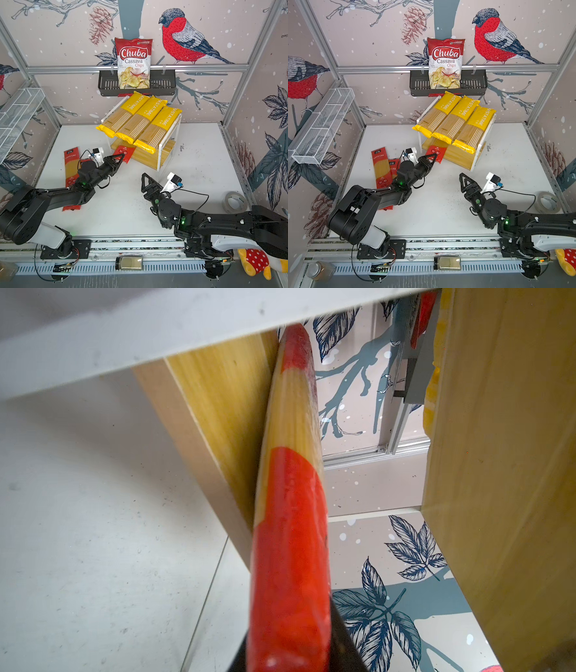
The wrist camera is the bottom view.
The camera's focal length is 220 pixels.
Determine how far the end effector tips are from the board at pixel <221, 423>. Use centimetres.
Approximately 7.6cm.
